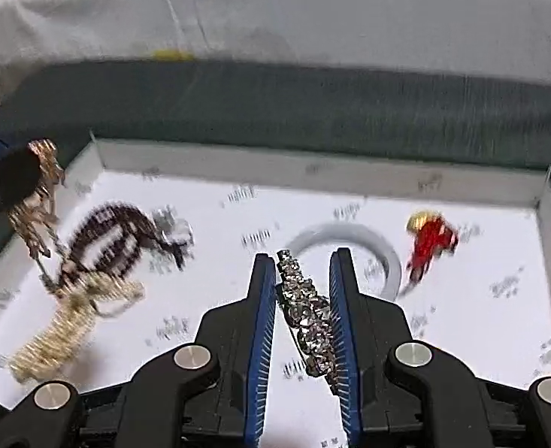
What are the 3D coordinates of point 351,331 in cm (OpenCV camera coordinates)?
(1.5, 2.1, 8.8)

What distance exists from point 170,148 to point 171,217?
0.057m

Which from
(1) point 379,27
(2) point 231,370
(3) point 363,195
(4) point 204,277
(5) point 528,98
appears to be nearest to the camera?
(2) point 231,370

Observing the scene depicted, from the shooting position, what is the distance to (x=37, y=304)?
26.5 cm

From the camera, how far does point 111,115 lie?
43.6 cm

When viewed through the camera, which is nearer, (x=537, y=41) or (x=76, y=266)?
(x=76, y=266)

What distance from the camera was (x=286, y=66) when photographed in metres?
0.462

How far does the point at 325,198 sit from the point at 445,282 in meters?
0.098

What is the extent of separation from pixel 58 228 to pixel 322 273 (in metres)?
0.192

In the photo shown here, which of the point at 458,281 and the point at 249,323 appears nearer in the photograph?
the point at 249,323

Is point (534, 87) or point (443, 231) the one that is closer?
point (443, 231)

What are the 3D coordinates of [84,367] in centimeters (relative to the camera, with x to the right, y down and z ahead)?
(-10.5, 8.2, 23.1)

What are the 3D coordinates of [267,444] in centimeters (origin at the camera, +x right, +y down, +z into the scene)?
(-0.5, 10.2, 19.5)

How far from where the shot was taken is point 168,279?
27.0 centimetres

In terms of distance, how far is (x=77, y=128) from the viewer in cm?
42.7

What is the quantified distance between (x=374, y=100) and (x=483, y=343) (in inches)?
10.03

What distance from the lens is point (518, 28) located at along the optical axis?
37.4 cm

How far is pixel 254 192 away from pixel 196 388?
241mm

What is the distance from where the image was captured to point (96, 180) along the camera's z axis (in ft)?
1.127

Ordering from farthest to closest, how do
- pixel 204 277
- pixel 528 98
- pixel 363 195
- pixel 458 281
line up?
pixel 528 98 > pixel 363 195 > pixel 204 277 > pixel 458 281

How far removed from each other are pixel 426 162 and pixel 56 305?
246 mm

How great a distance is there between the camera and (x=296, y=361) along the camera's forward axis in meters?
0.223

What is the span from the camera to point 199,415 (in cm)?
7.1
